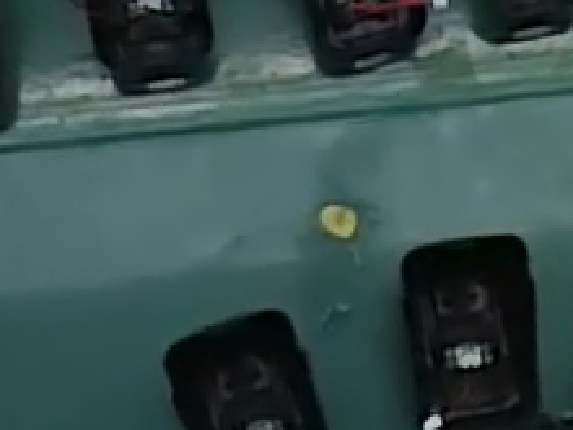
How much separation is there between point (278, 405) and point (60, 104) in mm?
138

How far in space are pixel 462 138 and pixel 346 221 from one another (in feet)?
0.174

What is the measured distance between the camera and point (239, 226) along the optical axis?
527mm

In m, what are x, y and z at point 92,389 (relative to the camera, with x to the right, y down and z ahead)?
(-0.068, 0.061, 0.527)

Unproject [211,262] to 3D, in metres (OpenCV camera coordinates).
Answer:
(-0.026, 0.017, 0.526)

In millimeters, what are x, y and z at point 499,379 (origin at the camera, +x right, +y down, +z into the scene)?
(75, 58, 511)

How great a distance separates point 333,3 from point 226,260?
0.337ft

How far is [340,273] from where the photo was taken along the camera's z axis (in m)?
0.522

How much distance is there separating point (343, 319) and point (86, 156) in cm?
11.1

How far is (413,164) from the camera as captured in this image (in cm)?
53.0

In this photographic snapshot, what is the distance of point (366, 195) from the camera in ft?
1.731

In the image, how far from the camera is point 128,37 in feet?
1.768

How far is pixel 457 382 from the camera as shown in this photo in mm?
507

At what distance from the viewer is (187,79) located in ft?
1.814

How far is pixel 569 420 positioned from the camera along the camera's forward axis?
0.494 metres

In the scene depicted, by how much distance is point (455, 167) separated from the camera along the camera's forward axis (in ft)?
1.735

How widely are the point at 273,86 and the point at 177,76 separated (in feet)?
0.125

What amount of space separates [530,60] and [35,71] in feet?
0.613
